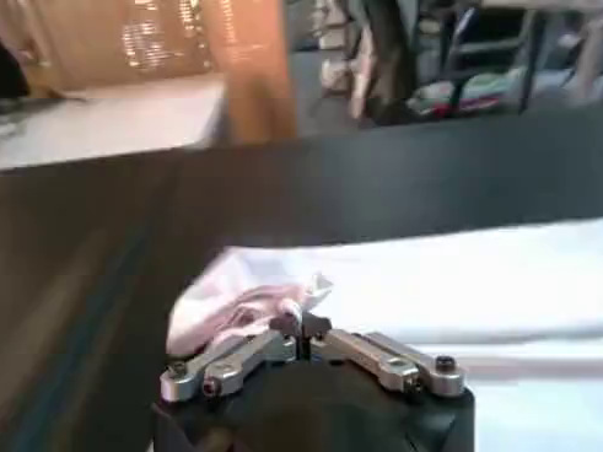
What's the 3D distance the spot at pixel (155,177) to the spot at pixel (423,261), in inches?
13.8 in

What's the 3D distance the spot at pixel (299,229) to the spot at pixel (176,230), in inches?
4.9 in

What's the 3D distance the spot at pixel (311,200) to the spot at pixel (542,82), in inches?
116.2 in

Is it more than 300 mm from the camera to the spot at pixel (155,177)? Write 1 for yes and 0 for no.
1

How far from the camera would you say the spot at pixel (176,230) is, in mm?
399 mm

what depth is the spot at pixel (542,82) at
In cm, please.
274.3 cm

